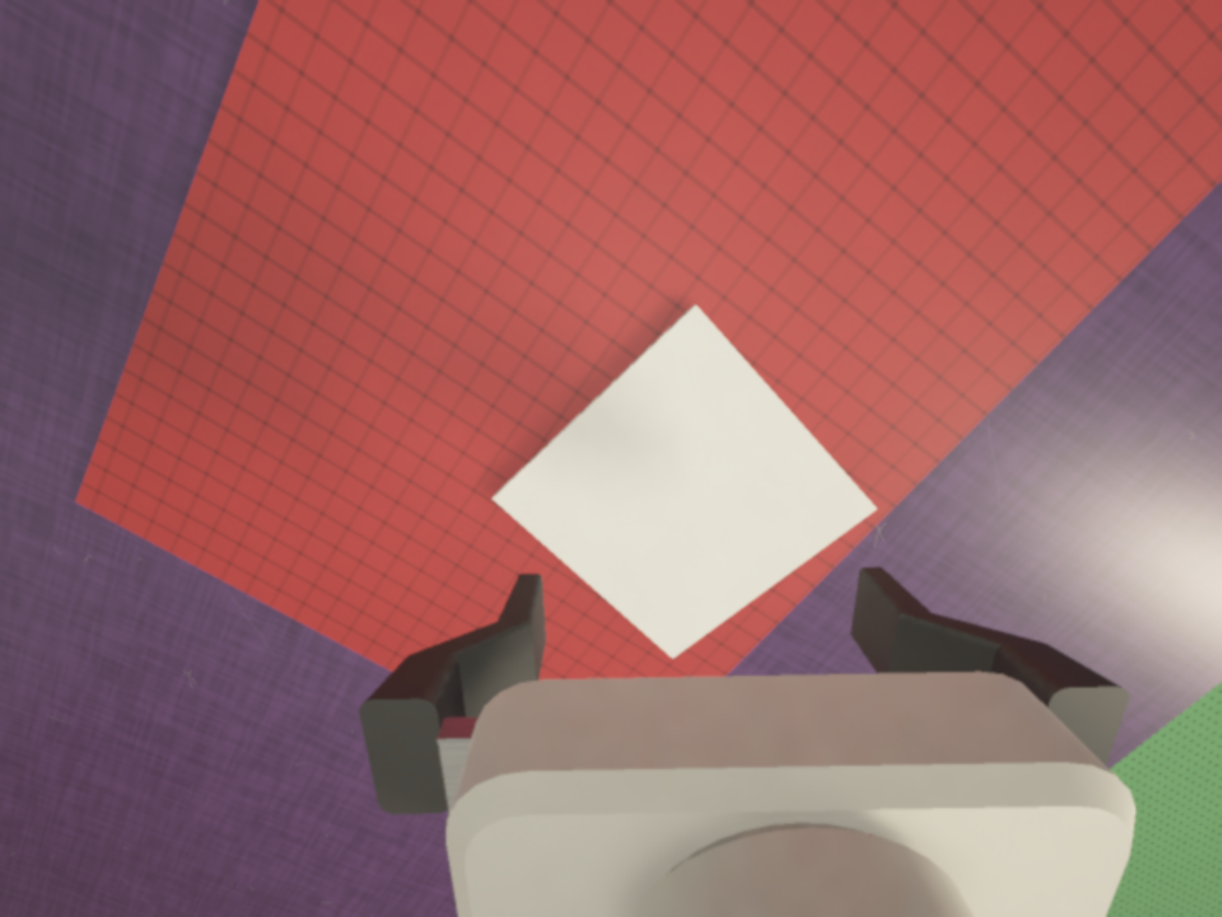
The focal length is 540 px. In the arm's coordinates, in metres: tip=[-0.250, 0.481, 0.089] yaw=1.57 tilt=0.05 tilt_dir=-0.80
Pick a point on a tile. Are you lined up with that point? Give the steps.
Tile: pixel (684, 488)
Spot straight below the gripper: (684, 527)
Error right in the image ≈ 0.000 m
Error up in the image ≈ 0.016 m
Image right, in the arm's axes = (cos(yaw), sin(yaw)) = (cos(1.57), sin(1.57)) = (0.001, 1.000)
Image up, in the arm's axes = (-sin(yaw), cos(yaw)) = (-1.000, 0.001)
Move = error right · image right + error up · image up = 0.000 · (0.001, 1.000) + 0.016 · (-1.000, 0.001) = (-0.016, 0.000) m
New position = tip + move = (-0.250, 0.481) + (-0.016, 0.000) = (-0.266, 0.481) m
Length of the move = √((-0.016)² + 0.000²) = 0.016 m
Lined up (within 0.02 m)? 0.016 < 0.02, so yes
